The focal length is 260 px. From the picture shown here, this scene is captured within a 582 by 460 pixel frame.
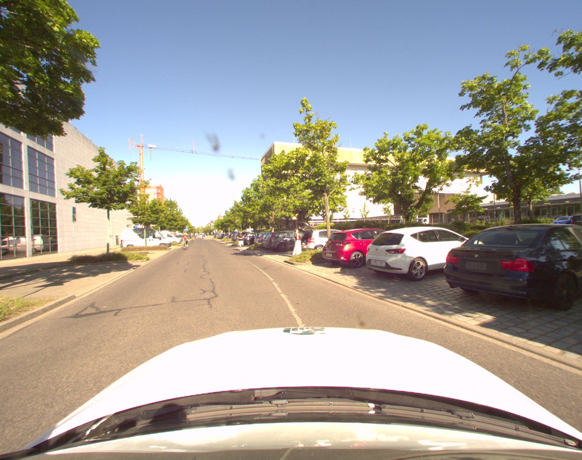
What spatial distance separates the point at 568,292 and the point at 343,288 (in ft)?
14.4

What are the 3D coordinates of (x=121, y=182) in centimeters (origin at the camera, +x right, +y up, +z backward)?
(-1079, 298, -1685)

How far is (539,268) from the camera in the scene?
4.02 metres

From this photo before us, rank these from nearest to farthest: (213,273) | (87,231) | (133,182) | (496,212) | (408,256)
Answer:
(408,256)
(213,273)
(133,182)
(87,231)
(496,212)

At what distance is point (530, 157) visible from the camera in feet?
44.0

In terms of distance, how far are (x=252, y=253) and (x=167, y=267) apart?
7494mm

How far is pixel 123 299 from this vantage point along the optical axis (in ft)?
22.1

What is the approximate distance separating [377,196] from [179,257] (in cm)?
1543

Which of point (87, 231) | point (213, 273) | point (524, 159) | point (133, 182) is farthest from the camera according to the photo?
point (87, 231)

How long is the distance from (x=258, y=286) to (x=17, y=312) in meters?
5.13

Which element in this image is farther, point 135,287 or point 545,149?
point 545,149

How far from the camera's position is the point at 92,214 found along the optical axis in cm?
3811

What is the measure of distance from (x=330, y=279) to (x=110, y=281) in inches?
327

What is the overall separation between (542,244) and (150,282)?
10.5 m

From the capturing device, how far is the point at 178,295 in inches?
270

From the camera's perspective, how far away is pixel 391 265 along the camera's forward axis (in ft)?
23.1

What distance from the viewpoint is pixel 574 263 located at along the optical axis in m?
4.37

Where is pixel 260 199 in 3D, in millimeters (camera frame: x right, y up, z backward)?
(-2964, 2944, -25425)

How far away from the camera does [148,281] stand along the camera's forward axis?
30.3 ft

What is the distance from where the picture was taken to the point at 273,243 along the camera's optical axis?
18657mm

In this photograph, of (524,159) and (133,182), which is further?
(133,182)

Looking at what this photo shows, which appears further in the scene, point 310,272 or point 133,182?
point 133,182

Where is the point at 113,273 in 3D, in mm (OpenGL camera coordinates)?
(-8132, -1971, -12189)
